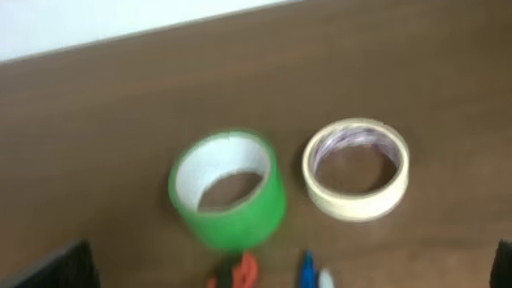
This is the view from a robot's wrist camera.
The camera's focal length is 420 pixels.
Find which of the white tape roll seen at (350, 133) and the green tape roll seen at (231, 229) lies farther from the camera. white tape roll
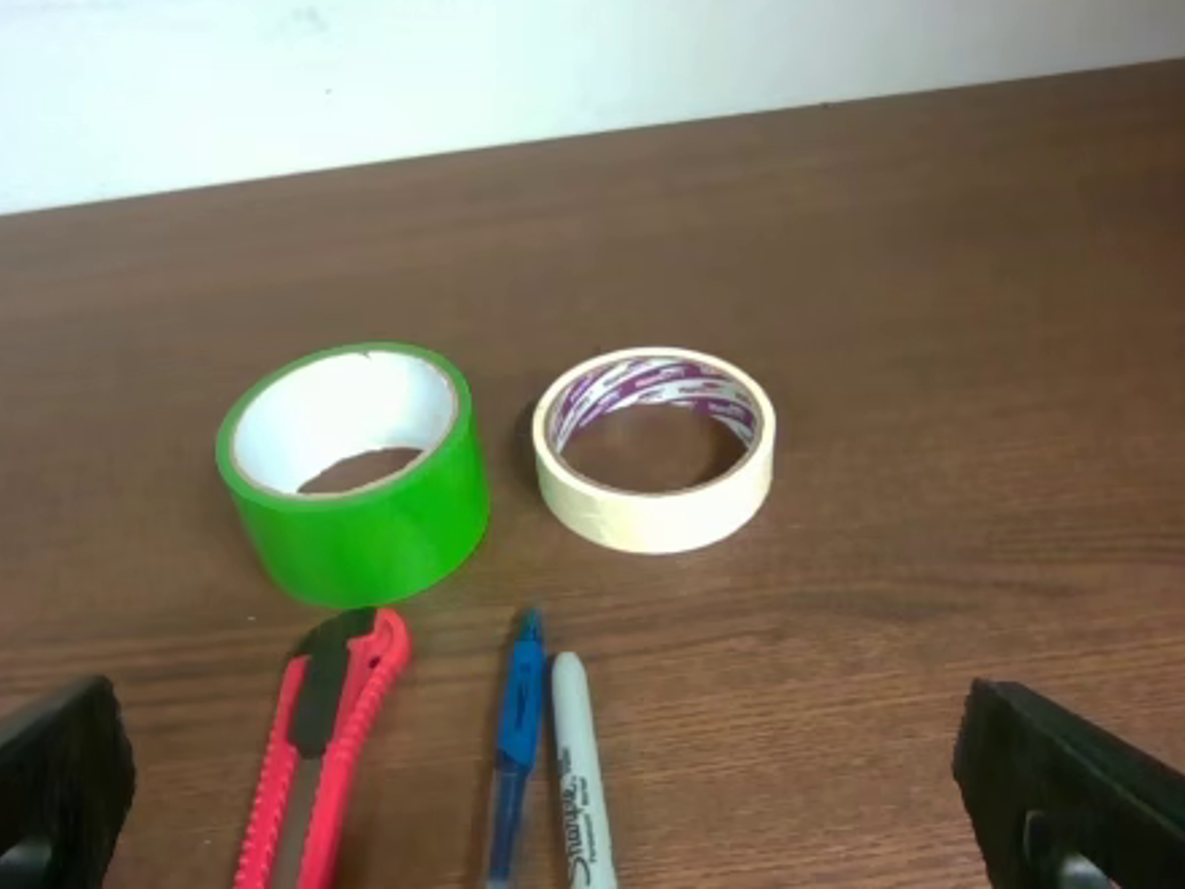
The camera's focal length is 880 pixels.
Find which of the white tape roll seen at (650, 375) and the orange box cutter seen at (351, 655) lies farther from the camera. white tape roll
